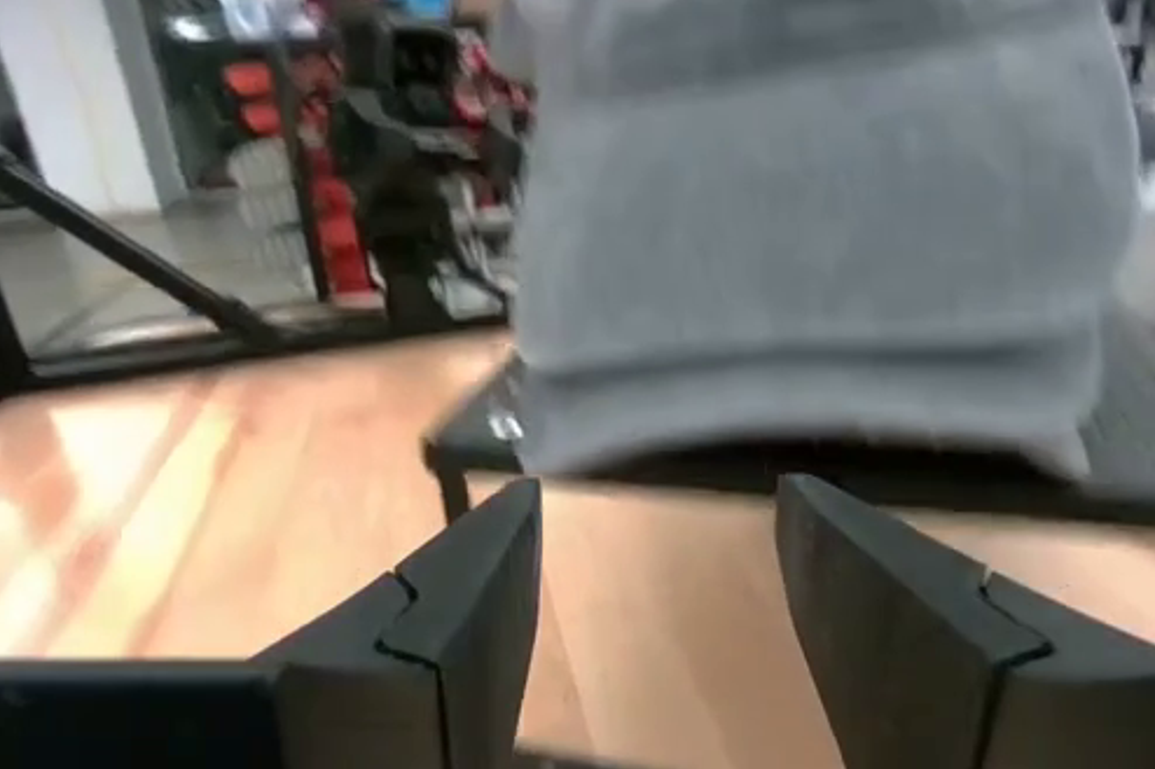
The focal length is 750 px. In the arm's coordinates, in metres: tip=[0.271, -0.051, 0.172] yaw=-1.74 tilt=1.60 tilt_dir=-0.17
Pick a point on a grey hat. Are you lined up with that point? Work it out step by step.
Grey hat: at (838, 185)
Spot straight below the gripper: below the image
Offset right in the image ≈ 0.047 m
Offset up in the image ≈ 0.067 m
Image right, in the arm's axes = (cos(yaw), sin(yaw)) = (cos(-1.74), sin(-1.74)) = (-0.168, -0.986)
Image up, in the arm's axes = (-sin(yaw), cos(yaw)) = (0.986, -0.168)
Move = offset right × image right + offset up × image up = 0.047 × (-0.168, -0.986) + 0.067 × (0.986, -0.168) = (0.058, -0.058) m
Goal = tip + move = (0.271, -0.051) + (0.058, -0.058) = (0.329, -0.109) m
Distance to move = √(0.058² + (-0.058)²) = 0.082 m
Lined up (within 0.02 m)? 0.082 ≥ 0.02, so no
